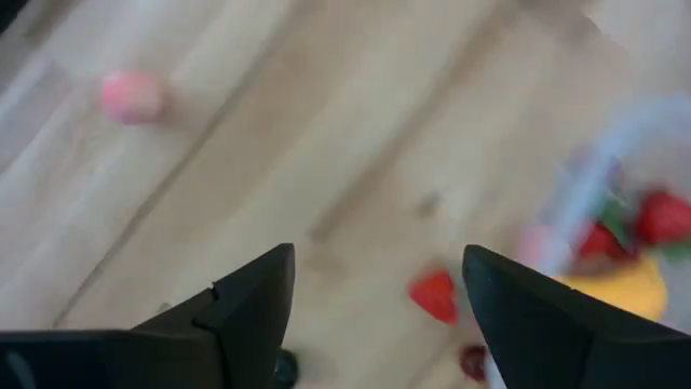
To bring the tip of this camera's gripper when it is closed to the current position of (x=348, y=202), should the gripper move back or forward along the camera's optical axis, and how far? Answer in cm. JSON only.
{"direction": "forward", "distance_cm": 10.4}

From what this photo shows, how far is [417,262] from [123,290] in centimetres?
18.3

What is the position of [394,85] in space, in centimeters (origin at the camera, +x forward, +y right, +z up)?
(21.1, 2.8, 6.9)

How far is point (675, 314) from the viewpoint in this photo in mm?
223

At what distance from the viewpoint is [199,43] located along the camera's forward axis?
0.208 meters

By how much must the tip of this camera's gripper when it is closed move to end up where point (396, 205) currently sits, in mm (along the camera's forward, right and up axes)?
(105, 19, 15)

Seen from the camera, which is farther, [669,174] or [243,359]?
[669,174]

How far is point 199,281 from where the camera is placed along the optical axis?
0.215 m

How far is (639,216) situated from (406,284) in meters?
0.149

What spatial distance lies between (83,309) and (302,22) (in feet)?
0.729

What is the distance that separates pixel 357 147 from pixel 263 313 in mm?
147

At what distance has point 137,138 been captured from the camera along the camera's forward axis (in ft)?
0.690

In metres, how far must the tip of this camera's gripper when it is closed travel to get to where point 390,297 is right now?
0.117

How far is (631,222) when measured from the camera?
0.211 meters

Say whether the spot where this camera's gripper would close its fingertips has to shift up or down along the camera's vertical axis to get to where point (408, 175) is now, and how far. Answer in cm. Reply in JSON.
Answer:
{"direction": "up", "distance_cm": 3.4}

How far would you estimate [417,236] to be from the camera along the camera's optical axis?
0.216 m

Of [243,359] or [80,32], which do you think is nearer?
[243,359]

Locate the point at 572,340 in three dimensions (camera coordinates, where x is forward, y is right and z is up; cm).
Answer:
(6.2, 4.0, -2.5)

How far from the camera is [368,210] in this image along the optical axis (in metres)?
0.214

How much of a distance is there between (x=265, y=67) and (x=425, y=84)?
0.320 feet

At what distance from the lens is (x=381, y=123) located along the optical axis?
0.695 feet

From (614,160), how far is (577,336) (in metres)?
0.207

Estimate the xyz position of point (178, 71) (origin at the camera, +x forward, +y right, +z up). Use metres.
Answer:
(0.208, -0.102, 0.077)

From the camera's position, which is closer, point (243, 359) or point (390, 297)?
point (243, 359)

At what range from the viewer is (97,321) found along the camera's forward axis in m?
0.216
